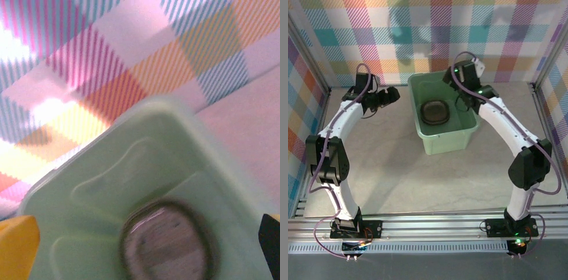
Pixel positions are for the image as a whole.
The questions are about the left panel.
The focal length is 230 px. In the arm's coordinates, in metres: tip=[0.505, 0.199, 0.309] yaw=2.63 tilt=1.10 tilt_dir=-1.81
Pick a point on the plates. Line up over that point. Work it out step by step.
Plates: at (169, 245)
Where the gripper would land: (249, 268)
Error right in the image: about -0.105 m
Error up in the image: about 0.034 m
Image right, in the arm's axes = (cos(yaw), sin(yaw)) = (cos(2.63), sin(2.63)) = (-0.872, 0.490)
Image up, in the arm's axes = (-sin(yaw), cos(yaw)) = (-0.490, -0.872)
Move = error right * image right + error up * image up = -0.105 * (-0.872, 0.490) + 0.034 * (-0.490, -0.872) = (0.075, -0.081) m
New position = tip + move = (0.505, 0.199) + (0.075, -0.081) = (0.580, 0.118) m
Distance to move = sqrt(0.075^2 + (-0.081)^2) = 0.110 m
Lined up before moving (within 0.02 m)? 0.110 >= 0.02, so no
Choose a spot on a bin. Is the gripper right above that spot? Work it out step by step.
Bin: at (112, 169)
Where the gripper would land: (249, 268)
Error right in the image: about -0.132 m
Error up in the image: about 0.119 m
Image right, in the arm's axes = (cos(yaw), sin(yaw)) = (cos(2.63), sin(2.63)) = (-0.872, 0.490)
Image up, in the arm's axes = (-sin(yaw), cos(yaw)) = (-0.490, -0.872)
Move = error right * image right + error up * image up = -0.132 * (-0.872, 0.490) + 0.119 * (-0.490, -0.872) = (0.057, -0.168) m
New position = tip + move = (0.505, 0.199) + (0.057, -0.168) = (0.562, 0.031) m
Distance to move = sqrt(0.057^2 + (-0.168)^2) = 0.177 m
Lined up (within 0.02 m)? 0.177 >= 0.02, so no
